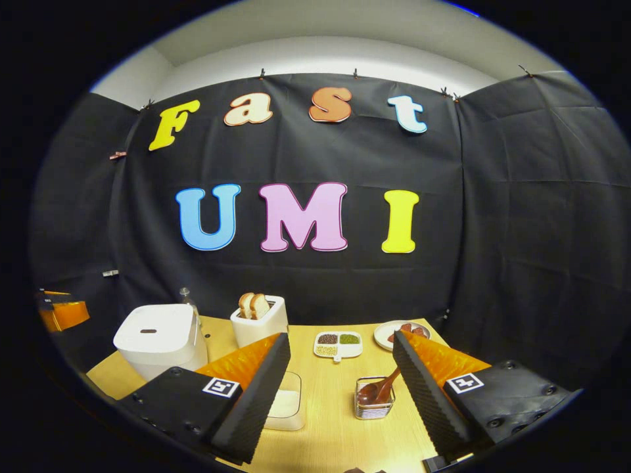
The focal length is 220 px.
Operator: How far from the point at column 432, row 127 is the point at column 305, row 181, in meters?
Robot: 0.782
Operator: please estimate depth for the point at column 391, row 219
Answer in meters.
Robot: 0.848
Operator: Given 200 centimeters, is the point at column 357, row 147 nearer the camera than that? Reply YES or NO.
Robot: YES
